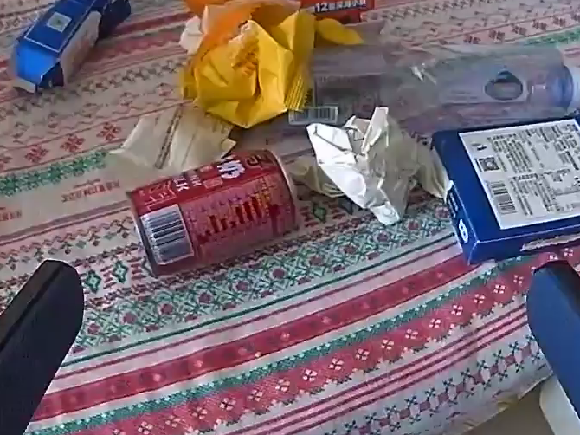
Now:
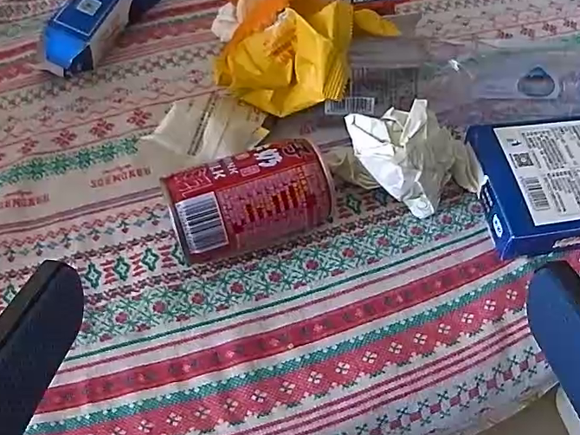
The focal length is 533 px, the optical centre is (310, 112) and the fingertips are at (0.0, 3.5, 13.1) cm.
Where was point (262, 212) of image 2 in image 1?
[226, 223]
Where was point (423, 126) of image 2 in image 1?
[385, 134]
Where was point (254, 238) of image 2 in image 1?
[220, 249]
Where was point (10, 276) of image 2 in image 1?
out of view
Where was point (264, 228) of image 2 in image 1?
[228, 239]
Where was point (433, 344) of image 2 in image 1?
[400, 350]
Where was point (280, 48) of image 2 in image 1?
[243, 59]
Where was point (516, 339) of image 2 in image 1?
[485, 343]
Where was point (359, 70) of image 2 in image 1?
[322, 80]
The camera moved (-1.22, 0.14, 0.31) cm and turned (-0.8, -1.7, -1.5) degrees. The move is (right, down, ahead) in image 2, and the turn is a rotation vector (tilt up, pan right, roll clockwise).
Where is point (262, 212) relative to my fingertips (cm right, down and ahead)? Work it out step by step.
Same point in image 1: (226, 223)
Lens distortion: too large to triangulate
Estimated depth ≈ 26.3 cm
Right of the camera = (x - centre x) * depth / focal length = (262 - 310) * 26.3 / 533 = -2.4 cm
Down from the camera = (y - centre y) * depth / focal length = (212 - 112) * 26.3 / 533 = 4.9 cm
From the fingertips = (right, down, depth) - fingertips = (-2.4, 4.9, 26.3) - (0.0, 3.5, 13.1) = (-2.4, 1.4, 13.2) cm
Between the fingers? no
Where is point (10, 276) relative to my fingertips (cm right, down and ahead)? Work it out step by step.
Same point in image 1: out of view, so can't triangulate
Estimated depth ≈ 26.5 cm
Right of the camera ≈ -17.5 cm
Down from the camera ≈ 9.6 cm
From the fingertips = (right, down, depth) - fingertips = (-17.5, 9.6, 26.5) - (0.0, 3.5, 13.1) = (-17.5, 6.1, 13.4) cm
Between the fingers? no
